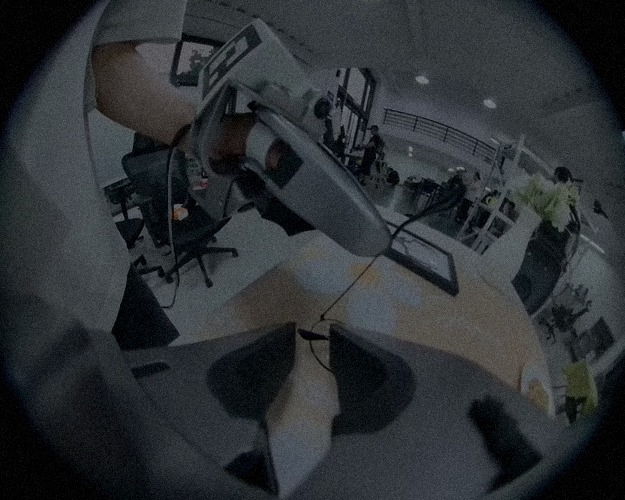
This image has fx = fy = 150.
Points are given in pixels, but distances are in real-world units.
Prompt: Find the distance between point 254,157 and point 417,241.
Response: 0.353 meters

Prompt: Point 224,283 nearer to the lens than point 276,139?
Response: no

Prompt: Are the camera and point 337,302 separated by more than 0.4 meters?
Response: no

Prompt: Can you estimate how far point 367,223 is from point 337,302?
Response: 0.099 meters

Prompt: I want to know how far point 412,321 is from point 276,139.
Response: 0.220 meters

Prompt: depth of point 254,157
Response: 0.096 meters

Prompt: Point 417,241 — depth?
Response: 0.302 meters

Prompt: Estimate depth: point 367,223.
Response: 0.094 meters

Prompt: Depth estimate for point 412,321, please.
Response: 0.145 meters

